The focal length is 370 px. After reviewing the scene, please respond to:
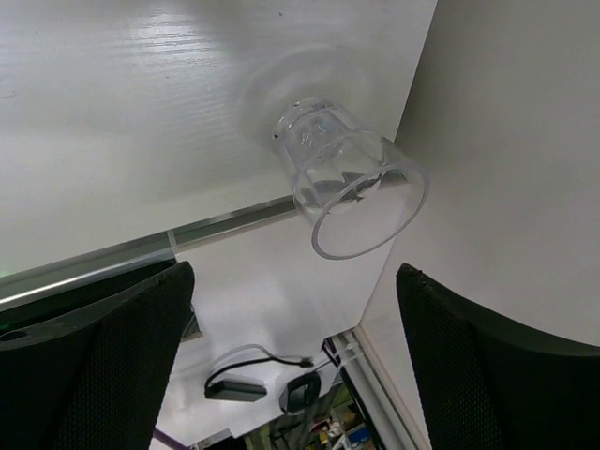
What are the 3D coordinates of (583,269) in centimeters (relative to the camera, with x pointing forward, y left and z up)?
(19.3, -14.6, -2.5)

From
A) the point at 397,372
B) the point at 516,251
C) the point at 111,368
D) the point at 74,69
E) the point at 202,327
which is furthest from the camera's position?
the point at 397,372

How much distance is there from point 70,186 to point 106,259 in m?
0.06

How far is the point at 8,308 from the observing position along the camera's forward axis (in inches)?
8.20

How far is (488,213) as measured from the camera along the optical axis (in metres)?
0.24

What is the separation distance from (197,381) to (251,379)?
0.09 metres

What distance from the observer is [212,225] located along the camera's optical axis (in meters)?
0.24

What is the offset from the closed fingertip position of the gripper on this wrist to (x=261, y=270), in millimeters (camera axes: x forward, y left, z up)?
(145, 32, -19)

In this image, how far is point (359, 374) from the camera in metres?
0.49

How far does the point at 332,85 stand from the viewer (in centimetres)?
19.7

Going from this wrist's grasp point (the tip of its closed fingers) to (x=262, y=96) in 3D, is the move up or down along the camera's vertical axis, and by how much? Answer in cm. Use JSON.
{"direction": "up", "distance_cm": 8.2}

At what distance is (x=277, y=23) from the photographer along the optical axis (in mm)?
159

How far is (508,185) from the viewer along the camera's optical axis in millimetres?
220

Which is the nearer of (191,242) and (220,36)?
(220,36)

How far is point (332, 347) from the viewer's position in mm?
503

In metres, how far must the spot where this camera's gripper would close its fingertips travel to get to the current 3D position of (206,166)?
0.09

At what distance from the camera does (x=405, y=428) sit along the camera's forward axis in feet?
1.45

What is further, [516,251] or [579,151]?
[516,251]

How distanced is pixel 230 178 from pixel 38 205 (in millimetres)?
94

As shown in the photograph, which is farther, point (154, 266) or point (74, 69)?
point (154, 266)

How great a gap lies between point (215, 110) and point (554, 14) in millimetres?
165

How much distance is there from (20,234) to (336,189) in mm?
157

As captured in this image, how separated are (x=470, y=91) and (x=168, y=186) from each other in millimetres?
187

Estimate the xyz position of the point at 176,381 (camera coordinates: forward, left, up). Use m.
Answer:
(0.381, 0.137, -0.166)

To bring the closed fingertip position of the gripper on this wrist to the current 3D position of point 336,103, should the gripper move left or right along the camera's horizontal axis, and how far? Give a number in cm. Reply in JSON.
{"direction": "right", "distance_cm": 2.1}

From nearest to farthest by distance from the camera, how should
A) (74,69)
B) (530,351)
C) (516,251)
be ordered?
(530,351), (74,69), (516,251)

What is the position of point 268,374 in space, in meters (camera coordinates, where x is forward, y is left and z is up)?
(0.496, 0.054, -0.206)
